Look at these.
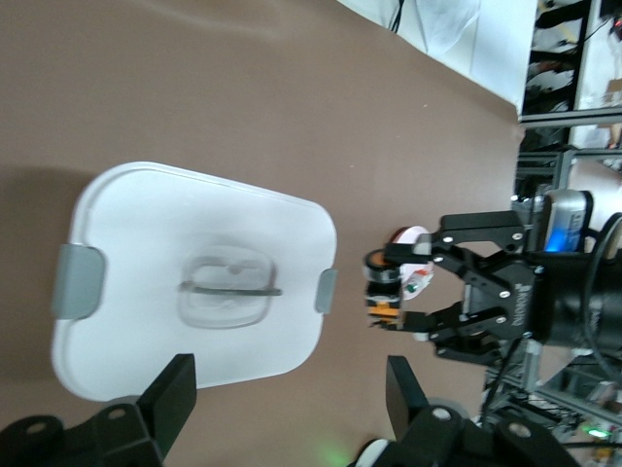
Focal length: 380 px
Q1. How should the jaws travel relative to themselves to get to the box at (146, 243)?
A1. left: 0.152 m; up: 0.039 m; forward: 0.201 m

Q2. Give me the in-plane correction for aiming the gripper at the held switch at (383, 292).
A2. right: 0.070 m; up: 0.001 m

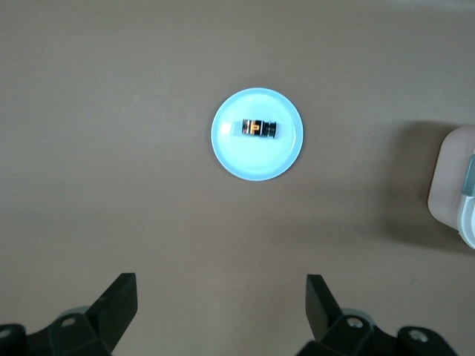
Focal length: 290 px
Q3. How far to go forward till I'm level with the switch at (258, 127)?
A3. 0.410 m

